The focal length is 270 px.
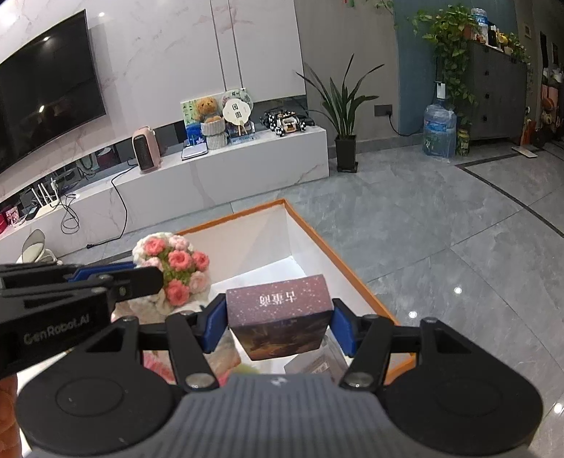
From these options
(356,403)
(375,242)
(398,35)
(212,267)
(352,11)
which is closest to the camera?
(356,403)

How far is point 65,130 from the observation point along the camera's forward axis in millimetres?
1123

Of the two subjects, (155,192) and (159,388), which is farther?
(155,192)

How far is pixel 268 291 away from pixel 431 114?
2041 millimetres

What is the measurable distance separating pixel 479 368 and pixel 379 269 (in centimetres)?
97.8

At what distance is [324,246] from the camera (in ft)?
1.035

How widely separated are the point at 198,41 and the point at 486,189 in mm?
1942

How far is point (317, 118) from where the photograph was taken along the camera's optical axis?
1.708 metres

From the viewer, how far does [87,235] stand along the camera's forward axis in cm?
133.4

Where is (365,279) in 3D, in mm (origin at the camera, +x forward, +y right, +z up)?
(945, 304, -180)

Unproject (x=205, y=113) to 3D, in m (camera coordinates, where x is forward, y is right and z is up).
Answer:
(1.388, -0.429, 0.653)

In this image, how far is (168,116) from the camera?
1.418 metres

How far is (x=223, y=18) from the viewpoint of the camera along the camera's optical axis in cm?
119.4

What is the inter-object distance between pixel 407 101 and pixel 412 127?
238 millimetres

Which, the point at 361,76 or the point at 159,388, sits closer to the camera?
the point at 159,388

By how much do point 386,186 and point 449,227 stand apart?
0.473 meters

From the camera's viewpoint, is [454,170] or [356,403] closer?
[356,403]

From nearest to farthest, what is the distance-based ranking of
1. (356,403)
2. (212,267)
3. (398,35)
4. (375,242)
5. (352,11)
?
(356,403)
(212,267)
(375,242)
(352,11)
(398,35)

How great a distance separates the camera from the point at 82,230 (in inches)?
51.47

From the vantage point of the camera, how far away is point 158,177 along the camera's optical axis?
1.329 metres

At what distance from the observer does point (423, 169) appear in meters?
1.629

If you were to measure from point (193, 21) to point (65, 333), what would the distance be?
1.683m

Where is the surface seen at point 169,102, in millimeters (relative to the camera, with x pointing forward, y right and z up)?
(1374, -654, 746)
